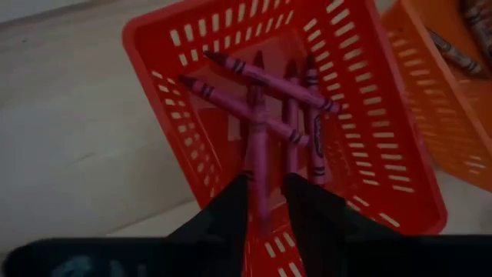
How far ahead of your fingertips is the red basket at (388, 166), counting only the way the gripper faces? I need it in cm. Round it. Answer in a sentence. I'd say 4 centimeters.
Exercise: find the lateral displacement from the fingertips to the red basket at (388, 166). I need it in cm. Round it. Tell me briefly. Around 7 centimeters right.
